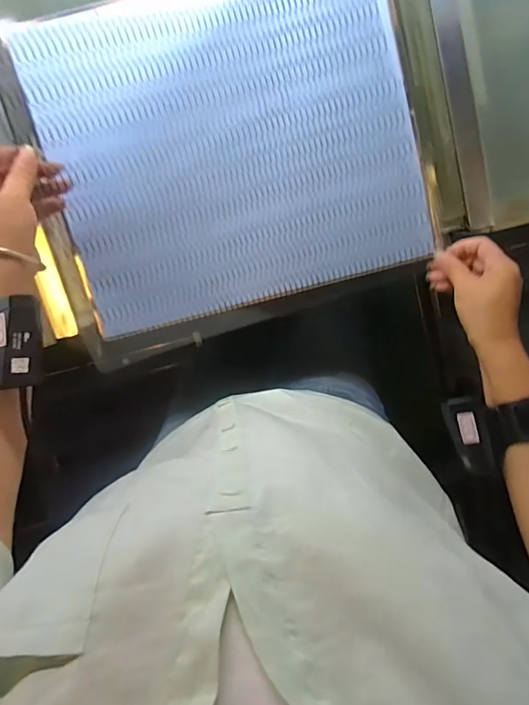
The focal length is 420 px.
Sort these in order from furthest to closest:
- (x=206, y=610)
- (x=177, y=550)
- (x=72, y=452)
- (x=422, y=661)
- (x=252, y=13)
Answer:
1. (x=72, y=452)
2. (x=252, y=13)
3. (x=177, y=550)
4. (x=206, y=610)
5. (x=422, y=661)

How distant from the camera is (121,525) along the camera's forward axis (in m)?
0.262

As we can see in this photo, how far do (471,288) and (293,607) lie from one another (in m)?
0.343

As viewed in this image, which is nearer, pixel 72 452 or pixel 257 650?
pixel 257 650

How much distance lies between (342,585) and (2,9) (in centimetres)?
59.7

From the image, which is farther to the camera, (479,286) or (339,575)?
(479,286)

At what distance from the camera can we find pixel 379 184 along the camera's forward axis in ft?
1.481

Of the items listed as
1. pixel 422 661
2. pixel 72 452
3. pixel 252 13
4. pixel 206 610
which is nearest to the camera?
pixel 422 661

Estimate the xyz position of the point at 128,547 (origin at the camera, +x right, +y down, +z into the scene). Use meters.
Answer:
(-0.070, 0.099, 0.246)

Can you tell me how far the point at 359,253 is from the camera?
18.78 inches

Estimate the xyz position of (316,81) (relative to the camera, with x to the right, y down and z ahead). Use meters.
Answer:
(0.057, -0.299, 0.424)

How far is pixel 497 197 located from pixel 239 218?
0.302 meters

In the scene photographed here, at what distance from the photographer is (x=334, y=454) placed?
32.4 centimetres

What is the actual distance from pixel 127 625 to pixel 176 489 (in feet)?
0.245

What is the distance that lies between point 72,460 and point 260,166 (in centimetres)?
62.6

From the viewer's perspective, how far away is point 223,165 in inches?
17.96

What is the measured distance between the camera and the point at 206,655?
201 millimetres

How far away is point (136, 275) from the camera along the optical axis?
0.480m

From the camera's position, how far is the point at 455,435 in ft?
1.323

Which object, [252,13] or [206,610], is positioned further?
[252,13]

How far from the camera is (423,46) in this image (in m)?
0.409

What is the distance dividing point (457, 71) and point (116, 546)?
52.6 centimetres

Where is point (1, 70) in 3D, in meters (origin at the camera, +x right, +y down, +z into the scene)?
(-0.277, -0.301, 0.428)
